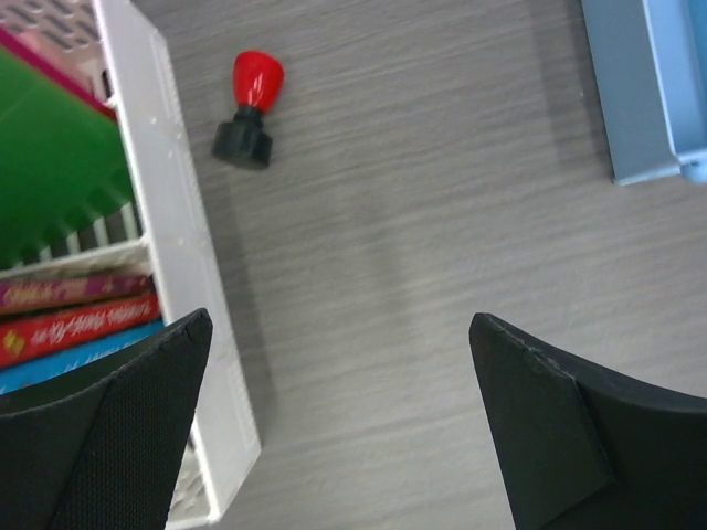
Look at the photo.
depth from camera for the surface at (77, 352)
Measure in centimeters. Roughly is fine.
~22 cm
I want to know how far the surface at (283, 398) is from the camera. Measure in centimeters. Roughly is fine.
~33 cm
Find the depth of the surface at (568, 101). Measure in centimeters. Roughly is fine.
~32 cm
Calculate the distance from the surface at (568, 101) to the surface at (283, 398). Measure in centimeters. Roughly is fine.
~31 cm
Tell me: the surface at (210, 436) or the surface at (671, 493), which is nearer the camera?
The surface at (671, 493)
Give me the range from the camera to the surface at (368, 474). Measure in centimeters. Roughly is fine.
~33 cm
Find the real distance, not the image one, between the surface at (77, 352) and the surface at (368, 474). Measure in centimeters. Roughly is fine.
~22 cm
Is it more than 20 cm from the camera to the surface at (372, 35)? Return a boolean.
True
